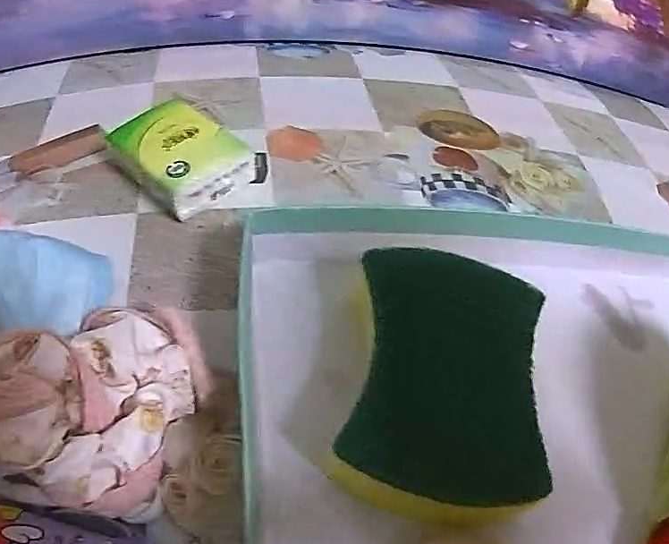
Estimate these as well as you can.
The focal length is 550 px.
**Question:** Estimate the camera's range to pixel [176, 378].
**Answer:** Roughly 0.180 m.

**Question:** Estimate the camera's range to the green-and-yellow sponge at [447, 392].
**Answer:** Roughly 0.176 m.

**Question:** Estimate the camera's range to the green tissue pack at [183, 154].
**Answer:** Roughly 0.251 m.

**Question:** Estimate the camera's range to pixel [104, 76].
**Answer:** Roughly 0.338 m.

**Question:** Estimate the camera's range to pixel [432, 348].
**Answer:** Roughly 0.186 m.

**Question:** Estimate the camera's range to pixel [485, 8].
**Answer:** Roughly 0.381 m.

